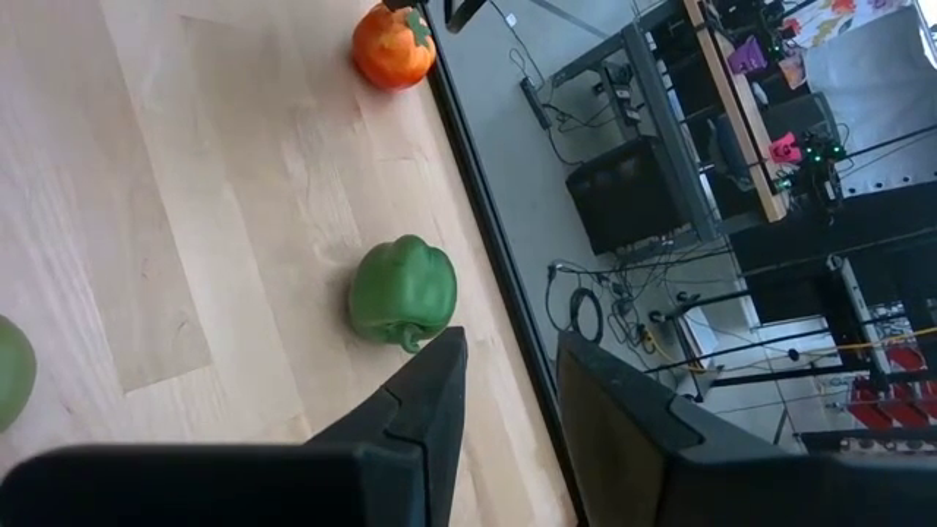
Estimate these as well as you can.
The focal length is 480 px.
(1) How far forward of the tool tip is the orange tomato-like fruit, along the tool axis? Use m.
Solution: 0.382
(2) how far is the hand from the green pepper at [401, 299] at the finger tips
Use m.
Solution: 0.236
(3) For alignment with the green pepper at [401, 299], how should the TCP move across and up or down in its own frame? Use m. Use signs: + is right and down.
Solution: (-0.062, 0.085)
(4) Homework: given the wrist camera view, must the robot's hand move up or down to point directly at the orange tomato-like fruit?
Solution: up
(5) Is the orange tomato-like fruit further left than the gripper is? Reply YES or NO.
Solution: YES
